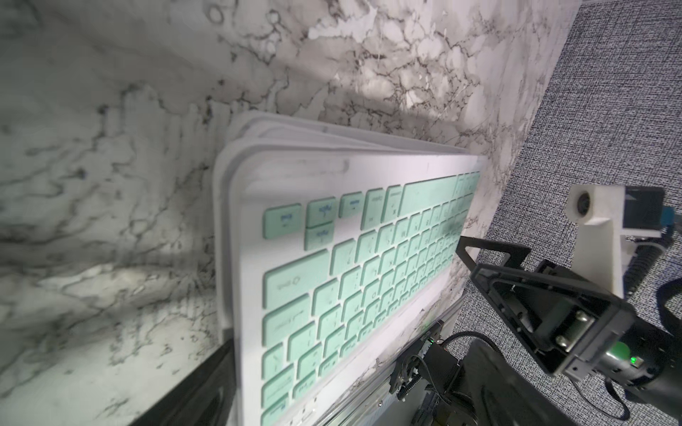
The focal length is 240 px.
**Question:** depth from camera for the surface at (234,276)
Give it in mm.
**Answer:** 80

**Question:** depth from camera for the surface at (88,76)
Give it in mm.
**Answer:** 64

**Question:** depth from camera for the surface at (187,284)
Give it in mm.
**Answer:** 102

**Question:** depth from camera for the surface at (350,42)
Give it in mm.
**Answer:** 121

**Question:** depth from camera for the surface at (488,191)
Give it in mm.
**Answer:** 461

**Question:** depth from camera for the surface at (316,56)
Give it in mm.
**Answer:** 110

